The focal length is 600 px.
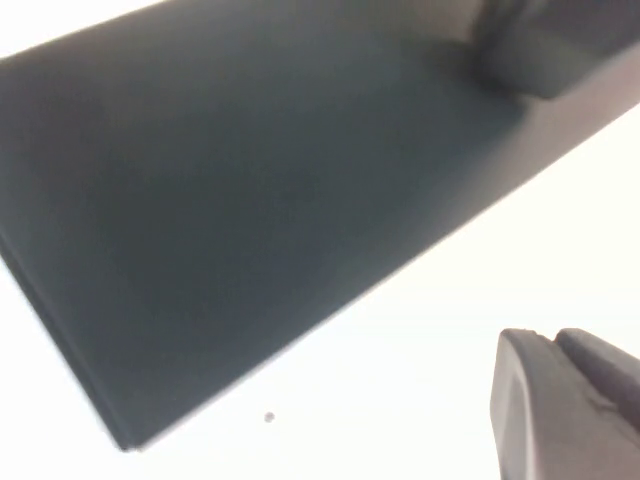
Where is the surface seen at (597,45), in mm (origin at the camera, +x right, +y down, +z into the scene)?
(58, -43, 126)

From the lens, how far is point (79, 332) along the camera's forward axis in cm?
9.9

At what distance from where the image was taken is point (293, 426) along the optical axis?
0.132 meters

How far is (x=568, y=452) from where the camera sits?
6.7 centimetres

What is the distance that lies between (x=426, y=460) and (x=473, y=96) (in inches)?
3.40

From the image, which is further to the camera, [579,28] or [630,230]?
[630,230]

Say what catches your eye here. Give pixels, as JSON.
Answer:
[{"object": "lid", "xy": [231, 200]}]

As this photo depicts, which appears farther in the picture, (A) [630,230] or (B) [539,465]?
(A) [630,230]

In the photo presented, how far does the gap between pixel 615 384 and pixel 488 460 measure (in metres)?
0.065

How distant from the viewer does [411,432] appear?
0.141m

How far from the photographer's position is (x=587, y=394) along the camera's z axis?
85 mm

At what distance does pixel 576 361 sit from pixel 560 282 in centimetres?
7.9

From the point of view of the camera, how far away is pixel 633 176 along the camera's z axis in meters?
0.191

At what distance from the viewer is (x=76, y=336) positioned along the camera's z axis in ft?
0.325

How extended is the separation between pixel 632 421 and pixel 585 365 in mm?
17

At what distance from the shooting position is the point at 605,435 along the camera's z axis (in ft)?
0.235

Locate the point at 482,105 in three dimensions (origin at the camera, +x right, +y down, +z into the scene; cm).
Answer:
(4.0, -3.6, 14.7)

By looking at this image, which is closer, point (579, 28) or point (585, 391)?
point (585, 391)
